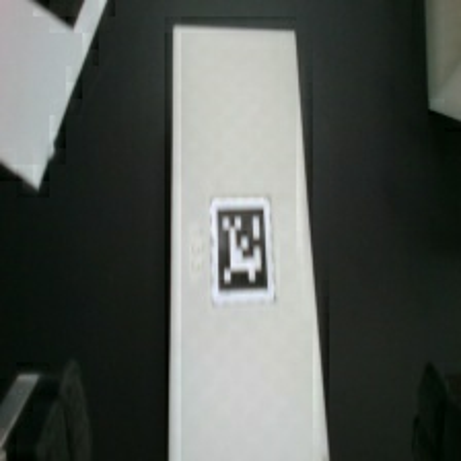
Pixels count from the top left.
To fit around the black-and-white square tag, the fingers should spread 2.4 cm.
Looking through the camera, the black-and-white square tag is about 13.0 cm away.
